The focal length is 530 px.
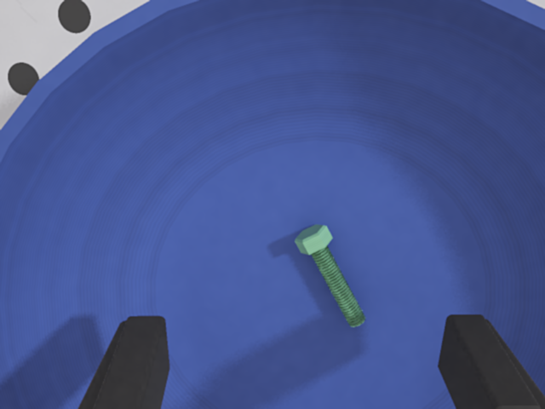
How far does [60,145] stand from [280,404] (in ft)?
0.311

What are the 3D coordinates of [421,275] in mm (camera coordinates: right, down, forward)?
(39, 19, 140)

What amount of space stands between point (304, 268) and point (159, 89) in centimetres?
6.0

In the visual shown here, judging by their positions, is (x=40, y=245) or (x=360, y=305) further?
(x=360, y=305)

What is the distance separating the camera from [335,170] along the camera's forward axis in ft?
0.436

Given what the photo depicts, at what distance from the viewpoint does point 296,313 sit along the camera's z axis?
0.475 ft

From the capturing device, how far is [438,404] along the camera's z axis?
0.150 meters

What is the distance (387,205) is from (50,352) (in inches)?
3.65

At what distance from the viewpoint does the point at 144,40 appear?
3.89 inches

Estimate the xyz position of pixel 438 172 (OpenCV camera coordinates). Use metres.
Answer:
(0.041, -0.008, 0.130)

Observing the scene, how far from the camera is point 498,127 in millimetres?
117

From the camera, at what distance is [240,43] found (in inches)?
4.22

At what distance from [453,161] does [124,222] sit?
0.271ft

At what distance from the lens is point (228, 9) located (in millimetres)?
98

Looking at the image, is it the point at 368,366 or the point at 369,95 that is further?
the point at 368,366

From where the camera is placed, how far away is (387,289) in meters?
0.141

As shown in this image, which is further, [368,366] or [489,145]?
[368,366]
